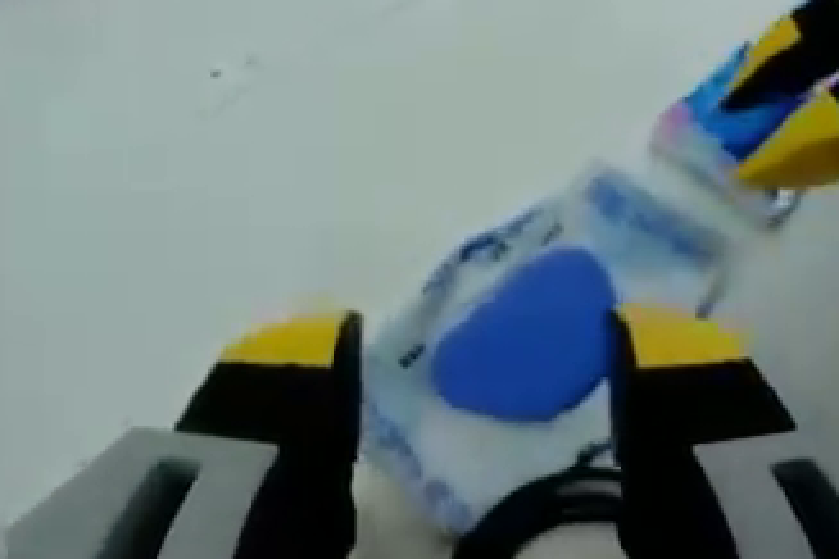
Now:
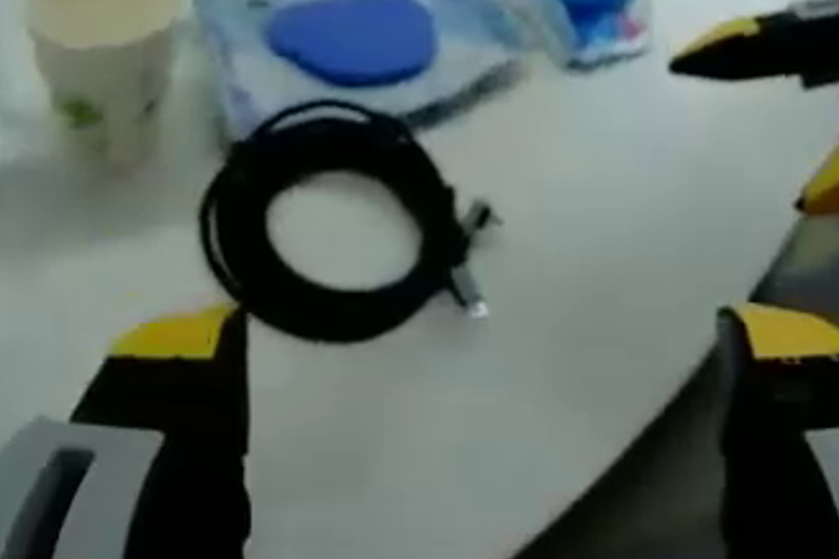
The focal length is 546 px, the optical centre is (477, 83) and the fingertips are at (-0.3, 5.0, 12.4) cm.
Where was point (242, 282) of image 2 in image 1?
out of view
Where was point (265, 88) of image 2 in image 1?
[460, 468]
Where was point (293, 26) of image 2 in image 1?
[462, 369]
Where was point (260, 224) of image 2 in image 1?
out of view
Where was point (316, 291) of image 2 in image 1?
out of view
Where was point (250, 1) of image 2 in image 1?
[402, 358]
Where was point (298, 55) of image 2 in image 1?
[479, 403]
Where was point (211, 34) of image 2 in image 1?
[377, 426]
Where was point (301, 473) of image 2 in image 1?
out of view
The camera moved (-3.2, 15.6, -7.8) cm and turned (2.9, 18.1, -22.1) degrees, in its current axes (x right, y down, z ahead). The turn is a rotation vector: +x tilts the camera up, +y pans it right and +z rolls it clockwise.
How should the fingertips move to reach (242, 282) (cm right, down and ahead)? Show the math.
Same point in image 1: out of view, so can't triangulate
Depth ≈ 18.5 cm
Right of the camera ≈ -9.0 cm
Down from the camera ≈ 7.6 cm
Offset = (right, down, depth) − fingertips = (-9.0, 7.6, 18.5) − (-0.3, 5.0, 12.4) = (-8.7, 2.6, 6.1) cm
Between the fingers? no
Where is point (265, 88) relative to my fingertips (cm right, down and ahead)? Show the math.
Same point in image 1: (460, 468)
Lens distortion: too large to triangulate
Depth ≈ 25.3 cm
Right of the camera ≈ -10.4 cm
Down from the camera ≈ 0.2 cm
Offset = (right, down, depth) − fingertips = (-10.4, 0.2, 25.3) − (-0.3, 5.0, 12.4) = (-10.1, -4.8, 12.9) cm
Between the fingers? no
